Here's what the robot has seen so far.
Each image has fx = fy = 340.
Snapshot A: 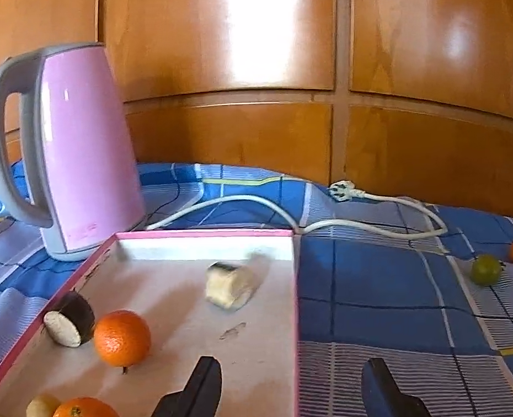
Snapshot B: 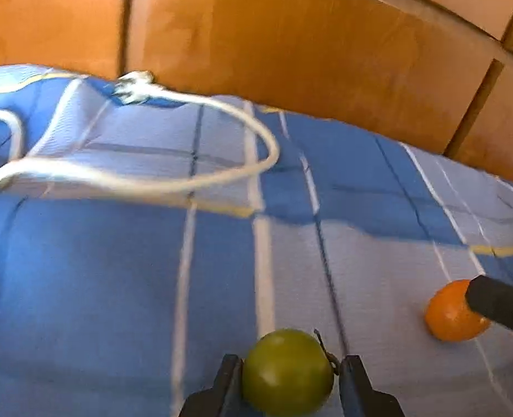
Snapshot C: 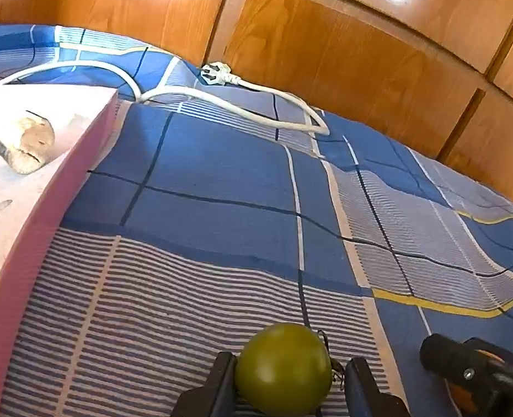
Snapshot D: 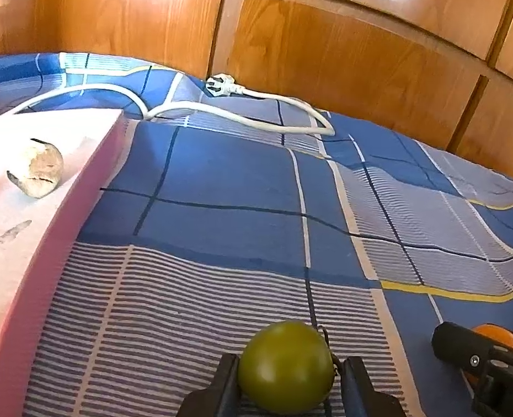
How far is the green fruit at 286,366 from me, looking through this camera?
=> 9.5 centimeters
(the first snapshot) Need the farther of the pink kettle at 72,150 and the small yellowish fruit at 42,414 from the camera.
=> the pink kettle
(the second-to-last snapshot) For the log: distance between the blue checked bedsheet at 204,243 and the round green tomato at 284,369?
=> 8.8 centimeters
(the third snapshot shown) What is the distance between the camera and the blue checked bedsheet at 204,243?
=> 17.0 centimeters
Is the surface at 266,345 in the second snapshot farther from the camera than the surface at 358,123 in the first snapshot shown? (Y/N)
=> N
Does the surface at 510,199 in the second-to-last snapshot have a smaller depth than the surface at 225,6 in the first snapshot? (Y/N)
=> N
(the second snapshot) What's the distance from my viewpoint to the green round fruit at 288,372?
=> 9.4 centimeters
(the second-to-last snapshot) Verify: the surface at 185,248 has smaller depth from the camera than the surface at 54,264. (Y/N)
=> N
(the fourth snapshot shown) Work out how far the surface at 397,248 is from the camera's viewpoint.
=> 21.9 centimeters
